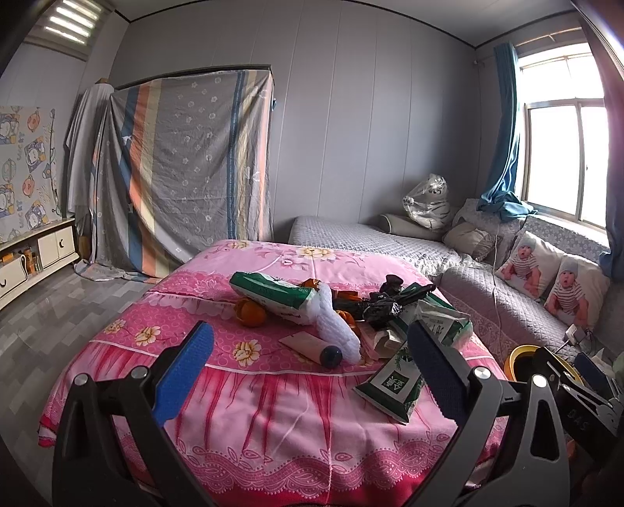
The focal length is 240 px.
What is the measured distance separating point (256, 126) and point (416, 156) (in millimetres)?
1501

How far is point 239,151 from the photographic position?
143.3 centimetres

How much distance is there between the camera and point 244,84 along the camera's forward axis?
128.5 centimetres

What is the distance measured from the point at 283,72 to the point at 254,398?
229.5 centimetres

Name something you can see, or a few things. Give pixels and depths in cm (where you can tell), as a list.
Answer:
- cloth-draped wardrobe (183, 171): 142.6 cm
- pink-covered table (273, 406): 22.6 cm
- white foam net (337, 328)
- dark cap (331, 357): 29.5 cm
- low white cabinet (35, 253)

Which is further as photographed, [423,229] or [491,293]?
[423,229]

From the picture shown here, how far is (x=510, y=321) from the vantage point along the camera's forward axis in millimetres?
710

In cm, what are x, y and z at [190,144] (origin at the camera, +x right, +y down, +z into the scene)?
(-83.3, -74.8, 137.6)

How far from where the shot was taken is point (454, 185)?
2.097 metres

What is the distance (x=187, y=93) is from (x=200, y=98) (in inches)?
5.12

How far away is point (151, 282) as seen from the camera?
1522 millimetres

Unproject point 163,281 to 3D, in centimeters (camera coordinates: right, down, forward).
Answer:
(-33.9, 6.4, 47.3)

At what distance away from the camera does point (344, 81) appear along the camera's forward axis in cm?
174.5

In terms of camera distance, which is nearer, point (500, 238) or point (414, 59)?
point (500, 238)

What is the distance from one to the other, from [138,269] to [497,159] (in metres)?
3.119

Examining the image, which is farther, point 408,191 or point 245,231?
point 408,191

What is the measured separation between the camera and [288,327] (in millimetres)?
387

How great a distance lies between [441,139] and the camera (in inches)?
77.01
